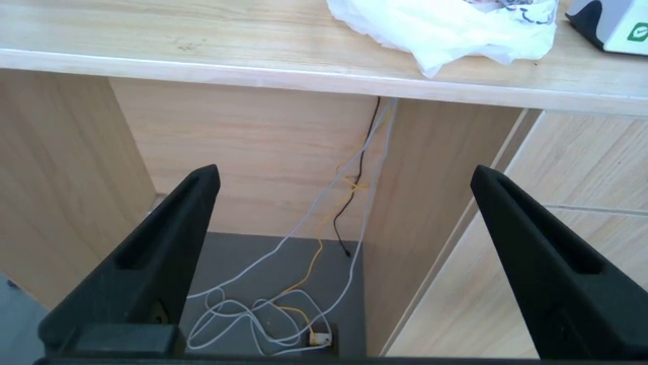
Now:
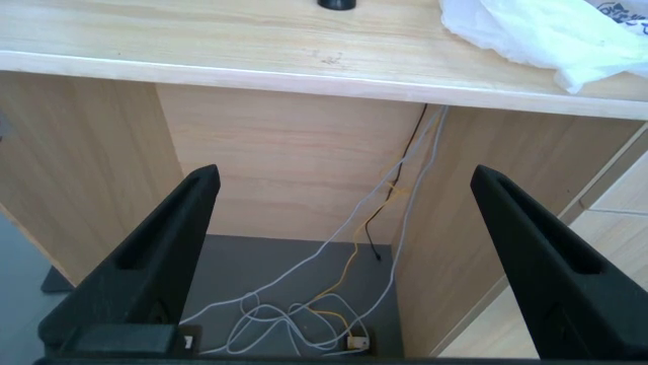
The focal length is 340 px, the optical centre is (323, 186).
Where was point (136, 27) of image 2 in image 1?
out of view
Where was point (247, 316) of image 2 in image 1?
[211, 312]
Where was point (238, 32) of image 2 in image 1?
[105, 19]
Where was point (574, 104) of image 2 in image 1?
[418, 87]
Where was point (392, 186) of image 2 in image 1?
[354, 181]
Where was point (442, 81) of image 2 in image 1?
[284, 64]
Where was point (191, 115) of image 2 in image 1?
[148, 109]
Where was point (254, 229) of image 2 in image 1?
[224, 225]
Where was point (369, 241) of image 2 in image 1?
[337, 238]
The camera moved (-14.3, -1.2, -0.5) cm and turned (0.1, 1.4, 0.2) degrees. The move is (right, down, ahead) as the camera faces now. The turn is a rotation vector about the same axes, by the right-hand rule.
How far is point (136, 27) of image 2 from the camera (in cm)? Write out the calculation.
Match in image 1: out of view, so can't triangulate
Depth ≈ 33.0 cm
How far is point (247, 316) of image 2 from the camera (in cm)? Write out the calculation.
Match in image 1: (211, 312)
Lens distortion: small
Corrected for the turn = (211, 312) rotated by (-0.1, -1.4, -0.2) degrees = (202, 314)
Parallax in x = 202 - 247 = -45 px
Pixels from centre = 202 - 323 = -121 px
Depth = (focal length × move right - pixels from centre × move ahead) / parallax = (340 × (-14.3) - (-121) × (-0.5)) / (-45) = (-4862 - 60.5) / (-45) = -4922.5 / (-45) = 109.4 cm
